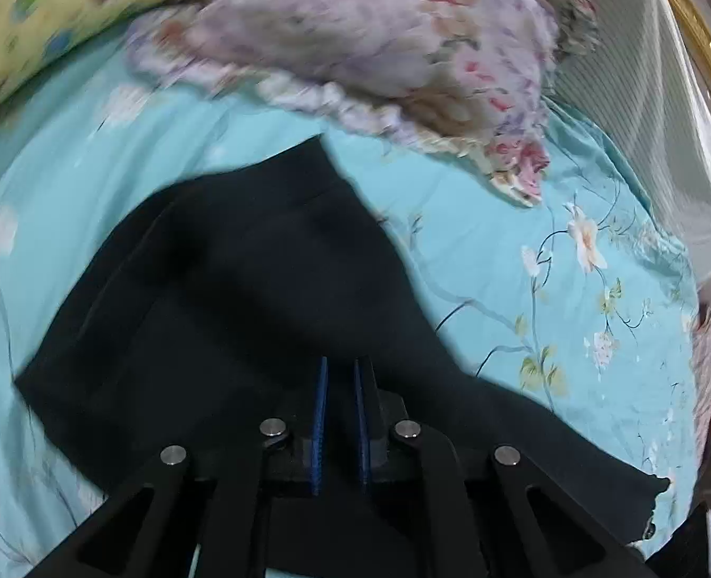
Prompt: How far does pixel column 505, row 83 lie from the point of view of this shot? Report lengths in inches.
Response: About 9.9in.

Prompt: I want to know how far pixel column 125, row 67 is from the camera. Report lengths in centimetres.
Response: 17.3cm or so.

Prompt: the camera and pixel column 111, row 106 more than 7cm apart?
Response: Yes

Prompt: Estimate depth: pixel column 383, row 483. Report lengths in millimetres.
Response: The camera is 65mm from pixel column 383, row 483.

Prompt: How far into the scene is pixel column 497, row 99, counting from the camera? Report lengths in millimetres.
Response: 259mm.

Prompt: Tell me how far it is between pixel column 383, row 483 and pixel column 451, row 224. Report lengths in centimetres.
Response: About 23.4cm.

